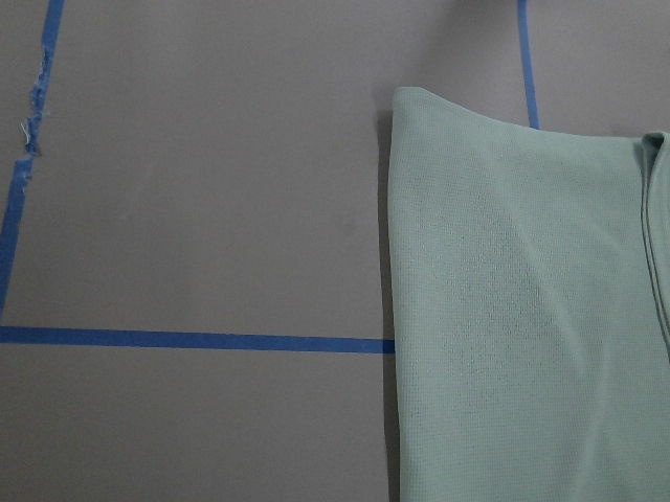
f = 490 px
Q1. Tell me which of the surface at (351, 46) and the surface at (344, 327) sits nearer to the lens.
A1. The surface at (344, 327).

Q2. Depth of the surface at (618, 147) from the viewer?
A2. 45.2 cm.

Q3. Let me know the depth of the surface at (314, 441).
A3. 31.6 cm.

